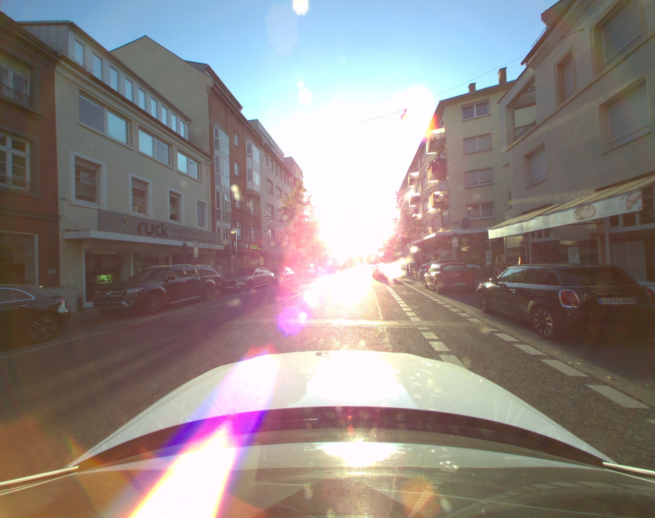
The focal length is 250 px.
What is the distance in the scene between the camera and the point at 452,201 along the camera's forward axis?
2308 centimetres

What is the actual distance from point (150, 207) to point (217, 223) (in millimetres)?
5867

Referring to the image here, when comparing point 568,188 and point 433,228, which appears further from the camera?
point 433,228

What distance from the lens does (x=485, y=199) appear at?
72.2 feet

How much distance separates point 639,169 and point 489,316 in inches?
241

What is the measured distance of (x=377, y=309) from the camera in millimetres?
8358

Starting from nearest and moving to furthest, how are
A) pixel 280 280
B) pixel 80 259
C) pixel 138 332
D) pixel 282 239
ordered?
1. pixel 138 332
2. pixel 80 259
3. pixel 280 280
4. pixel 282 239

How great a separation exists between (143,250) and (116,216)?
1.93 metres

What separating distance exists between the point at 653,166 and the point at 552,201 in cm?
379

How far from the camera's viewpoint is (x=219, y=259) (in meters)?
20.0

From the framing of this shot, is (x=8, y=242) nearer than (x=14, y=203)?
No

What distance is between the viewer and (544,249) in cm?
1317

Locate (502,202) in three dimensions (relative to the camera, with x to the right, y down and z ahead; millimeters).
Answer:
(14956, -4724, 21477)

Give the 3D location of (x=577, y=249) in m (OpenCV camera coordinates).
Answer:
(9.40, -0.30, 9.37)

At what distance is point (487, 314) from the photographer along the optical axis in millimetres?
7066

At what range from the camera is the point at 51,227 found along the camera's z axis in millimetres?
9379

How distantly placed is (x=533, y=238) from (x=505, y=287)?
8.67 meters

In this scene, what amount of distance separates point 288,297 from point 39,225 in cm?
983

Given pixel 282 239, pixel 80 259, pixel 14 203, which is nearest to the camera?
pixel 14 203

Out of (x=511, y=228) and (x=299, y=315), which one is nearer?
(x=299, y=315)

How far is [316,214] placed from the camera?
27846 mm

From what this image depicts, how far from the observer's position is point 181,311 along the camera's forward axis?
1017 centimetres

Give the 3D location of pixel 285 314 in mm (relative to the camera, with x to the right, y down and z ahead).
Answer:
(-1533, 1831, 8005)
